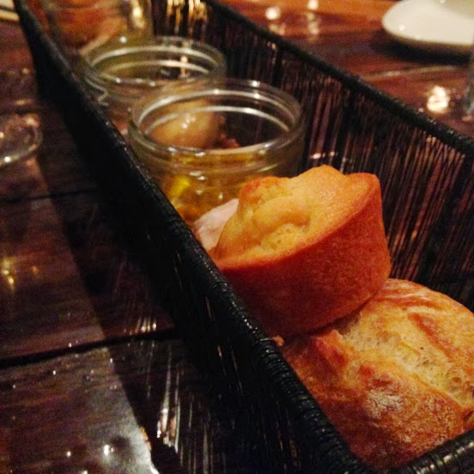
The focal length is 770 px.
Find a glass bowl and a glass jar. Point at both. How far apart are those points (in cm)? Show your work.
Glass bowl: pixel (144, 69), depth ≈ 47.2 cm
Glass jar: pixel (215, 140), depth ≈ 39.7 cm
Difference in the image plane ≈ 7.0 cm
Depth difference = 47.2 - 39.7 = 7.5 cm
Total distance = √(difference in the image plane² + depth difference²) = √(7.0² + 7.5²) = 10.3 cm
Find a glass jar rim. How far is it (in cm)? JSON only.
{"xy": [214, 89], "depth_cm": 40.3}
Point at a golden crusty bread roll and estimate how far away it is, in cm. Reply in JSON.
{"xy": [306, 248], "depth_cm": 27.0}
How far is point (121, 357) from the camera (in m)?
0.31
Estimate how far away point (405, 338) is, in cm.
27.0
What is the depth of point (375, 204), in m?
0.28
